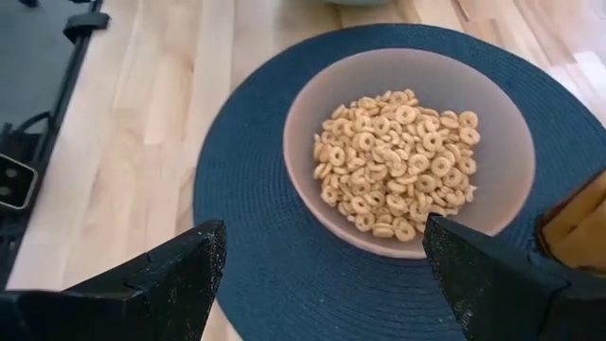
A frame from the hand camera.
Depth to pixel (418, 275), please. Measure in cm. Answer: 23.4 centimetres
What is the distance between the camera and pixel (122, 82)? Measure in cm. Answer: 36.4 centimetres
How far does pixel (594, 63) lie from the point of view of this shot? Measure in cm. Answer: 31.1 centimetres
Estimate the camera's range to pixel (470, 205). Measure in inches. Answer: 9.3 inches
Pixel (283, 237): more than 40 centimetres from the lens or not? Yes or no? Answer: no
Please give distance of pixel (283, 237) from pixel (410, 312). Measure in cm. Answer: 11.1 centimetres
